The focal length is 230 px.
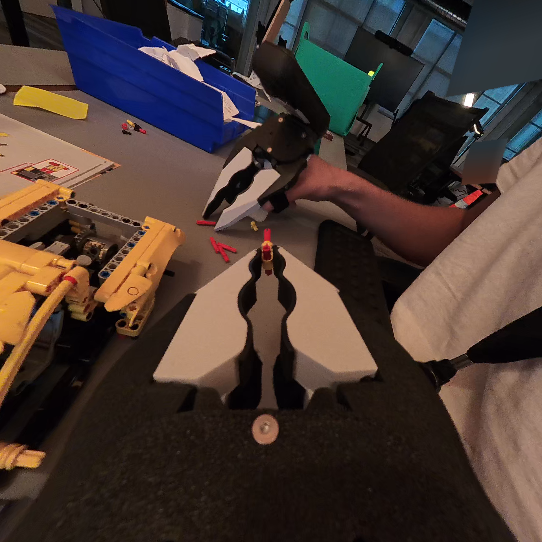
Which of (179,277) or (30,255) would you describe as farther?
(179,277)

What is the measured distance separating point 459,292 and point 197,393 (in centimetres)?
29.1

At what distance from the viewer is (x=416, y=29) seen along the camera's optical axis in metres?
4.63

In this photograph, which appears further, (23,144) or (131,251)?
(23,144)

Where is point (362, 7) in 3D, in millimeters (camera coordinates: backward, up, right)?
(-4617, 5351, 1849)

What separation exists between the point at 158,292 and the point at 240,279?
0.13 metres

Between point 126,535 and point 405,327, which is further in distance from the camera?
point 405,327

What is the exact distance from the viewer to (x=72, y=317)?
5.30 inches

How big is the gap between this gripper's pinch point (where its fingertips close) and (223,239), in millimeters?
145

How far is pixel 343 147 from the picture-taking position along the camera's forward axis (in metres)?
1.02

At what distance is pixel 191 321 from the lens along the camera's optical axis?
0.08 m

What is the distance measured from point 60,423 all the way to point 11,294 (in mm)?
78

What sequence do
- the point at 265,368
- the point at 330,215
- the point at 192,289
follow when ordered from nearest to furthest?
1. the point at 265,368
2. the point at 192,289
3. the point at 330,215

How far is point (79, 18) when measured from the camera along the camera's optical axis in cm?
37.7

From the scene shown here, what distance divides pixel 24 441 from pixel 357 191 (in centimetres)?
38.5

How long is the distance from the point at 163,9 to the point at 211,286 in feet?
5.72

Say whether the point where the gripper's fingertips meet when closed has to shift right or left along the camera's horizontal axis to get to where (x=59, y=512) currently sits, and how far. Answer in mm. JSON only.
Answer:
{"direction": "left", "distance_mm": 39}

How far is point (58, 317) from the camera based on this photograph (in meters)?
0.12

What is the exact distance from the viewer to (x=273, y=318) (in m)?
0.23

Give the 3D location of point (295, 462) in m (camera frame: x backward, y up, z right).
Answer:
(-0.045, -0.038, 0.005)

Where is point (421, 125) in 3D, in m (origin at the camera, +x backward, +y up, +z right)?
(-1.052, 0.672, 0.694)

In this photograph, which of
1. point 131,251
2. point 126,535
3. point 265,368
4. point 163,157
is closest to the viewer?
point 126,535

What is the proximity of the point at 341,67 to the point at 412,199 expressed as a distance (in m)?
2.99

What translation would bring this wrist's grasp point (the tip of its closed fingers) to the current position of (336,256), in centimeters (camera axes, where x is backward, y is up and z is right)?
(-16.4, 0.5, 9.1)

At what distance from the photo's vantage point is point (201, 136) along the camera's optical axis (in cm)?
42.0

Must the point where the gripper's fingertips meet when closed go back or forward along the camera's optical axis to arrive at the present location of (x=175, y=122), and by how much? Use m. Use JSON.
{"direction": "forward", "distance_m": 0.261}

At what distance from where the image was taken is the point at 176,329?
7.8cm
